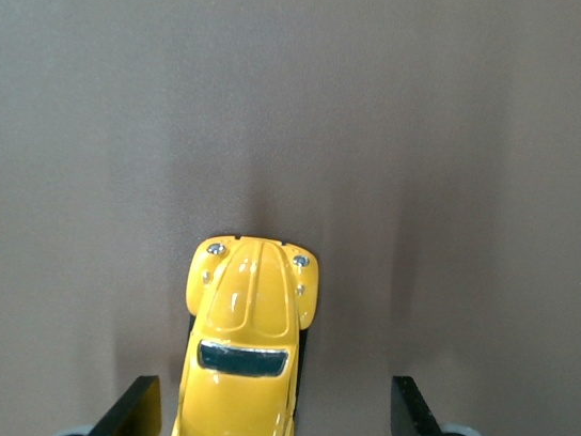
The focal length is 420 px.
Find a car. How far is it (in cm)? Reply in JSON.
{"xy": [239, 368], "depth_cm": 13.7}
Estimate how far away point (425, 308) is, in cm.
17.1
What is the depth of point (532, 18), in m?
0.163
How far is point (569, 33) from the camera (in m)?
0.164
